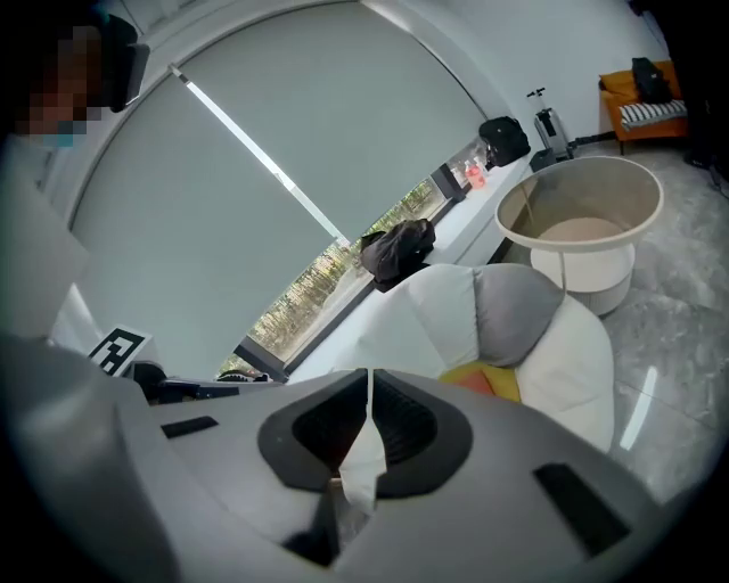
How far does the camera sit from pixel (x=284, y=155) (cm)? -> 64.7 cm
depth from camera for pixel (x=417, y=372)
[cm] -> 55.6 cm
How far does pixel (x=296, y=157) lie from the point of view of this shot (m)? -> 0.667 m
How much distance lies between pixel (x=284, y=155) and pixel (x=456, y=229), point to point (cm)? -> 93.4 cm
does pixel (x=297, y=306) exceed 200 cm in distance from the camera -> no
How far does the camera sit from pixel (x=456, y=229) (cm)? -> 83.0 cm
